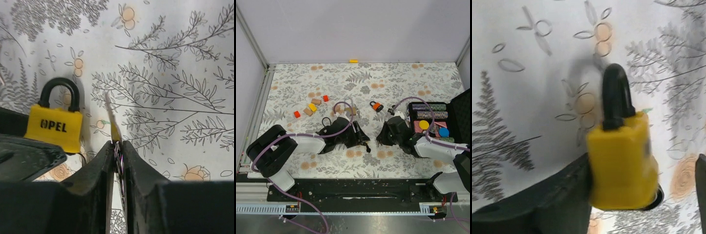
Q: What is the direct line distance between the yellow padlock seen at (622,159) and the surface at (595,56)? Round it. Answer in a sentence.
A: The surface at (595,56) lies at a distance from the yellow padlock seen at (622,159) of about 0.06 m.
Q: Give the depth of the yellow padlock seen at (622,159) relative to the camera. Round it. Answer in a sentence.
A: The picture puts the yellow padlock seen at (622,159) at a depth of 0.12 m.
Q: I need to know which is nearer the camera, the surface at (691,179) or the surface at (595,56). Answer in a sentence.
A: Of the surface at (691,179) and the surface at (595,56), nearest the camera position is the surface at (595,56).
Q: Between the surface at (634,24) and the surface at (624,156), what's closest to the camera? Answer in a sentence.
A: In this photo, of the surface at (634,24) and the surface at (624,156), the one closer to the camera is the surface at (624,156).
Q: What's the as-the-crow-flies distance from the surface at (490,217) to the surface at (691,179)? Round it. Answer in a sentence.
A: Between the surface at (490,217) and the surface at (691,179), the distance is 0.20 m.
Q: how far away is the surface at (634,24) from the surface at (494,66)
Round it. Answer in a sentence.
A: A string stretched from the surface at (494,66) to the surface at (634,24) would measure 0.08 m.
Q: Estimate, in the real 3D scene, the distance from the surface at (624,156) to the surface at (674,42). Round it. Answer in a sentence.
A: In the real scene, the surface at (624,156) and the surface at (674,42) are separated by 0.09 m, point to point.
